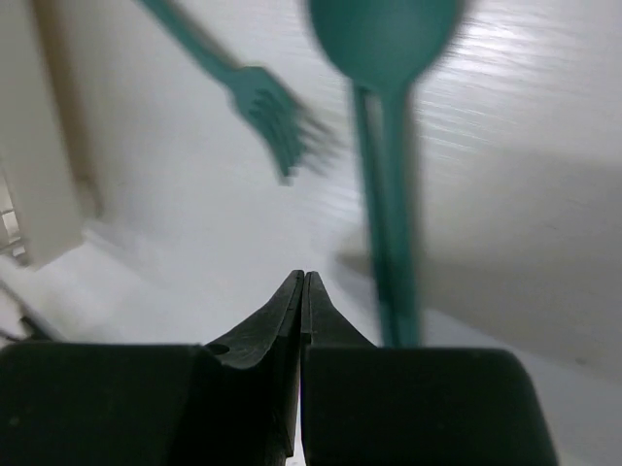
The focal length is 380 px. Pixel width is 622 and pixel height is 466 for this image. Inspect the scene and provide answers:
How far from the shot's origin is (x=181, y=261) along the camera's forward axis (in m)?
0.23

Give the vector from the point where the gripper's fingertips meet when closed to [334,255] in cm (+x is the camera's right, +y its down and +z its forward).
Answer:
(1.2, -0.9, 0.9)

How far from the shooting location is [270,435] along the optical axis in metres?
0.07

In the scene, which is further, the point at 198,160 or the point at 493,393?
the point at 198,160

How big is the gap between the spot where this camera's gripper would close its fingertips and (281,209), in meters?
0.04

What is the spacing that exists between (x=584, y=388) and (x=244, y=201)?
0.15 m

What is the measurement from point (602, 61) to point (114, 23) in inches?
8.03

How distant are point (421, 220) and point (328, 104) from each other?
0.170ft

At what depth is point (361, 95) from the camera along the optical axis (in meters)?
0.12

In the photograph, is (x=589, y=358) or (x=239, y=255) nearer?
(x=589, y=358)

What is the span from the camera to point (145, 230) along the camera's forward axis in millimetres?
245

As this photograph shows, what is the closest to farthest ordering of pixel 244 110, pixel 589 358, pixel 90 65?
1. pixel 589 358
2. pixel 244 110
3. pixel 90 65

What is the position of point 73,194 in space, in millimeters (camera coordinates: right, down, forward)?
(-153, -22, 235)

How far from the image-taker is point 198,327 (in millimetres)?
250

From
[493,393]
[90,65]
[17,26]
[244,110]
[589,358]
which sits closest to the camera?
[493,393]

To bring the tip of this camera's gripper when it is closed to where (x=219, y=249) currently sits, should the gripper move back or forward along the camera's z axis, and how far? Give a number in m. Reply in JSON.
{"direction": "forward", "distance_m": 0.055}

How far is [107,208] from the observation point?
0.27m

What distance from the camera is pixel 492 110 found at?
105 millimetres

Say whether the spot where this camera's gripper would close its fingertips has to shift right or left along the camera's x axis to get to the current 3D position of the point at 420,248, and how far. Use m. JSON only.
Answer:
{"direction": "right", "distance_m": 0.041}

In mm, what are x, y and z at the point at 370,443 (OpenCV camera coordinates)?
(4, 16, 29)

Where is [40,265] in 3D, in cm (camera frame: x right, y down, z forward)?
(-17.3, 2.2, 23.3)

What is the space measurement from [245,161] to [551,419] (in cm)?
15.2

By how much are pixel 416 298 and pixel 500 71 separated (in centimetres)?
8.0

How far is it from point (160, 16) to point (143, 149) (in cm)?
7.4

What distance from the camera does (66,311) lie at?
417 mm

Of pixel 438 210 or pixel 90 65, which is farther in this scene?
pixel 90 65

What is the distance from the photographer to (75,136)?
9.93 inches
